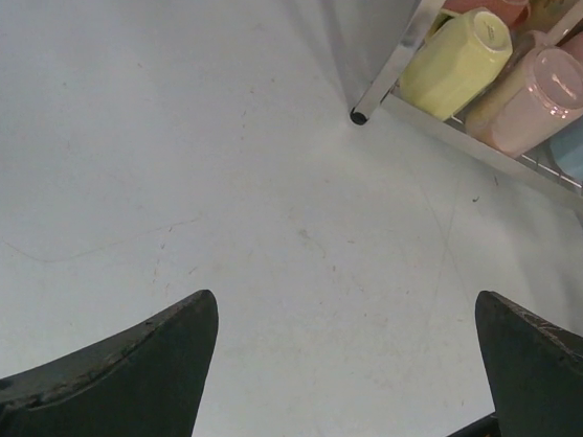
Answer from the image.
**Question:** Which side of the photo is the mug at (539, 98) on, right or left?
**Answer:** right

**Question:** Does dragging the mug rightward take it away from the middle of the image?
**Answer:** yes

